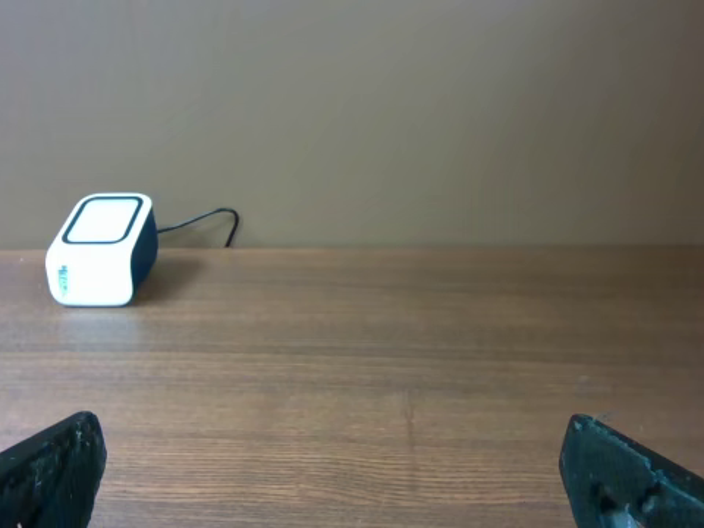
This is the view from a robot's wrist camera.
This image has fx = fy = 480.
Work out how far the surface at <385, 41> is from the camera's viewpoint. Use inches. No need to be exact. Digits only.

21

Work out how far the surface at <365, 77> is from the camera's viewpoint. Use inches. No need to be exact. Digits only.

22

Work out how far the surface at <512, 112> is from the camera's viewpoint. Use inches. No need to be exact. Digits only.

23

